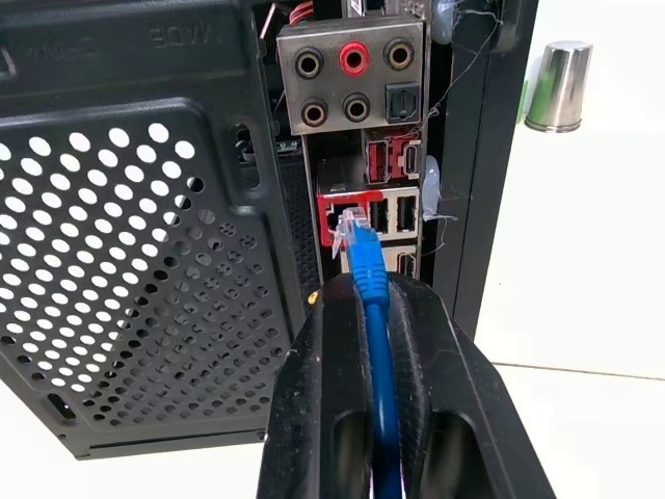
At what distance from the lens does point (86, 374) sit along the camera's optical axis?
166 mm

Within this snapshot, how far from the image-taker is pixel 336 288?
8.4 centimetres

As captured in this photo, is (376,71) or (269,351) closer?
(376,71)

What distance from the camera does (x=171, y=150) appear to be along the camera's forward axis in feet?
0.373

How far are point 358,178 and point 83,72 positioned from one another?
0.266ft

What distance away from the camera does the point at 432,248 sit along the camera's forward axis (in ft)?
0.483

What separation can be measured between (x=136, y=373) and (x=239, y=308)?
0.198 feet

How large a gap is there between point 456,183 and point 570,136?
1.352 ft

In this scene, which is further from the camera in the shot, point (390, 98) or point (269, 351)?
point (269, 351)

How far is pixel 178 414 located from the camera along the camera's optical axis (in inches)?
7.49

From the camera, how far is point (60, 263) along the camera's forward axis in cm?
13.2

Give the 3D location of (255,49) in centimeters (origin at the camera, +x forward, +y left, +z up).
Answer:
(10.3, 1.8, 5.1)

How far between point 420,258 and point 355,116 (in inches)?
2.35

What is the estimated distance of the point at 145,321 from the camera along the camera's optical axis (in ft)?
0.497

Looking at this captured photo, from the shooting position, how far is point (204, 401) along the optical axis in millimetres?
187

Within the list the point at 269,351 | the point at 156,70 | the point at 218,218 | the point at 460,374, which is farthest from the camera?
the point at 269,351

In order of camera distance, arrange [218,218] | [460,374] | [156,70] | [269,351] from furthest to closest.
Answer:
1. [269,351]
2. [218,218]
3. [156,70]
4. [460,374]

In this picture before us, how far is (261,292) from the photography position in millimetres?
149

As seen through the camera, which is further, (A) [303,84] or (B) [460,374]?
(A) [303,84]

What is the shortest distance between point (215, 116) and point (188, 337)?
0.090 meters

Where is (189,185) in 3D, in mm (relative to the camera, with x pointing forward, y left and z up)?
(121, 41, 19)

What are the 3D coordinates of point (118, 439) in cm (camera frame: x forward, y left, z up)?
(19.6, 10.1, -9.2)

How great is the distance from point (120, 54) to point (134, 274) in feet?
0.230
